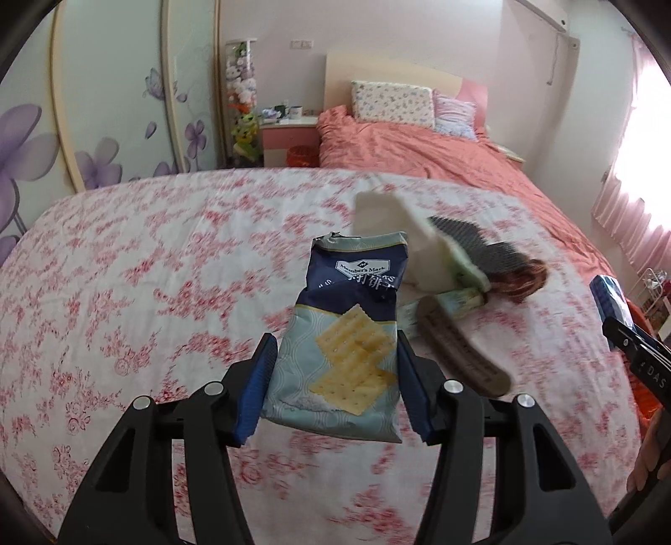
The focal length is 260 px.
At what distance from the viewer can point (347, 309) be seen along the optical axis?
113 mm

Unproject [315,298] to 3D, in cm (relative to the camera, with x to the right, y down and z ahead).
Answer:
(-0.9, 1.1, 11.6)

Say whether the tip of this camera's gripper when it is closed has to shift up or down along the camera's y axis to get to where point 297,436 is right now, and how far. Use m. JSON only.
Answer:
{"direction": "down", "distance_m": 0.069}

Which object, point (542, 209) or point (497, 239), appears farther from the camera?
point (542, 209)

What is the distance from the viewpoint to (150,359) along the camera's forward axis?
16.1 cm

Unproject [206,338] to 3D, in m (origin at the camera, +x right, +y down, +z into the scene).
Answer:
(-0.101, 0.051, 0.183)

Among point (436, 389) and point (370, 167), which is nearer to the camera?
point (436, 389)

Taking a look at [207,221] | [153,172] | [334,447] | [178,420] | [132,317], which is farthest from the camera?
[153,172]

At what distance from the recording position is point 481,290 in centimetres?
20.7

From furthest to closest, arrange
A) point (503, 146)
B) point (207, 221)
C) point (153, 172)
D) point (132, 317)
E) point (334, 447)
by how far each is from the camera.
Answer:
1. point (503, 146)
2. point (153, 172)
3. point (207, 221)
4. point (132, 317)
5. point (334, 447)

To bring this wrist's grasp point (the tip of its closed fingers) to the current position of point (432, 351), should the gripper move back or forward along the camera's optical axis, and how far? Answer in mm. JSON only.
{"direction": "forward", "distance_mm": 59}

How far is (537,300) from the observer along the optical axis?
23.8 cm

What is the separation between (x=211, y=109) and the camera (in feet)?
5.177

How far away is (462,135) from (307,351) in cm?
225.6

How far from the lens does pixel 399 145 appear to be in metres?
1.370

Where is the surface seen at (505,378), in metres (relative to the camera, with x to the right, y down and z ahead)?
(0.130, 0.079, 0.152)

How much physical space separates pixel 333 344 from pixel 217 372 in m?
0.113

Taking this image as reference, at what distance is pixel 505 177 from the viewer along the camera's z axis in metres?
1.281

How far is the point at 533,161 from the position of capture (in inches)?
86.58

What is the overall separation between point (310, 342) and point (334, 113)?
74.85 inches

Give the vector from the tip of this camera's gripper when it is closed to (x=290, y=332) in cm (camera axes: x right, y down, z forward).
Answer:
(-1.8, -1.0, -2.3)

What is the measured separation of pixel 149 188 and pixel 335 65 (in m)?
1.907

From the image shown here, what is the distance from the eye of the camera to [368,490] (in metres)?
0.117

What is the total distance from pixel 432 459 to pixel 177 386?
0.186 meters

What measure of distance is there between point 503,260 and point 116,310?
381mm

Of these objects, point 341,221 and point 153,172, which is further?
point 153,172

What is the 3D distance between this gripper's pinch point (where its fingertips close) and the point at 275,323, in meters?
0.085
